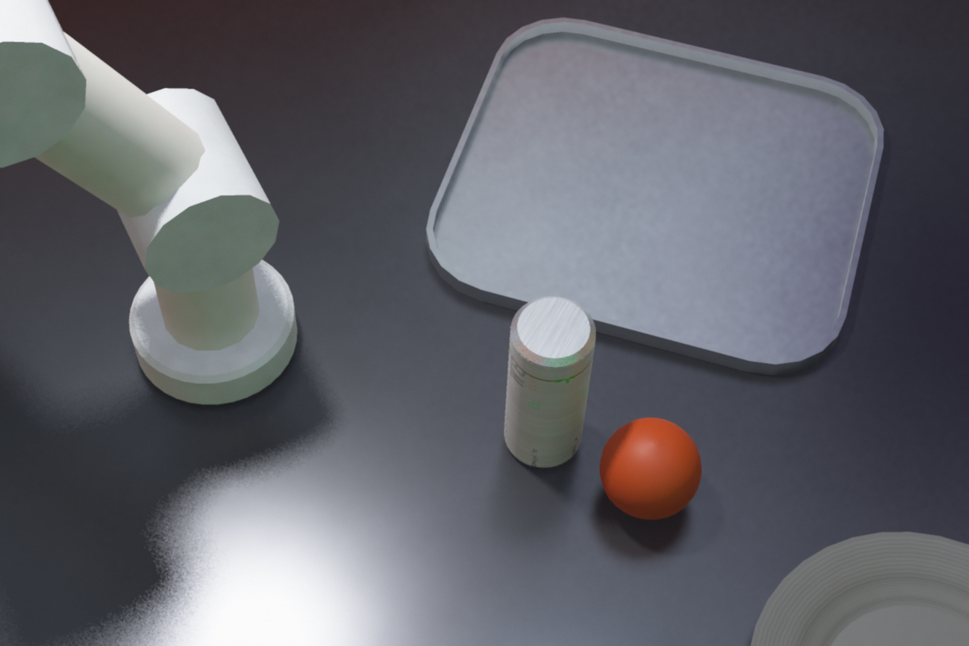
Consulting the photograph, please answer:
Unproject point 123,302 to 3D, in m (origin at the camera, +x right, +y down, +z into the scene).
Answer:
(-0.261, -0.015, 1.144)

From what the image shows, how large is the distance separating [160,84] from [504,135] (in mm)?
279

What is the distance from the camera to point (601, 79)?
1272 mm

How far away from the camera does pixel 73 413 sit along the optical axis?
1.090 meters

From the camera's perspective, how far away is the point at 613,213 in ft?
3.922

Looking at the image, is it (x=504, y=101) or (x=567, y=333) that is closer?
(x=567, y=333)

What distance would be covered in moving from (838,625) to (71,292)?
0.585 m

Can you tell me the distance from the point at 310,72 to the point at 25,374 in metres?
0.343

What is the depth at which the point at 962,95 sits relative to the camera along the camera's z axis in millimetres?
1275

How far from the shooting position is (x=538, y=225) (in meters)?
1.188

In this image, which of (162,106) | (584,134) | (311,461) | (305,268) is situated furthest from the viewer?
(584,134)

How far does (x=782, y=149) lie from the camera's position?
48.62 inches

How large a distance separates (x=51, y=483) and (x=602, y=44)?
564 mm

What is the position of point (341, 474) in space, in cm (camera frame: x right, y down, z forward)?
(-9.7, 10.2, 106.8)

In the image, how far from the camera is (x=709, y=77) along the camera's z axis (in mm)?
1276

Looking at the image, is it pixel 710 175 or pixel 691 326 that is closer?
pixel 691 326

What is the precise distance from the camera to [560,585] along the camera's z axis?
102.5 cm

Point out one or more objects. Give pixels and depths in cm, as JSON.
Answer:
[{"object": "ball", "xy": [650, 468], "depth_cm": 100.4}, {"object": "tray", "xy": [662, 194], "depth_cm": 120.7}]
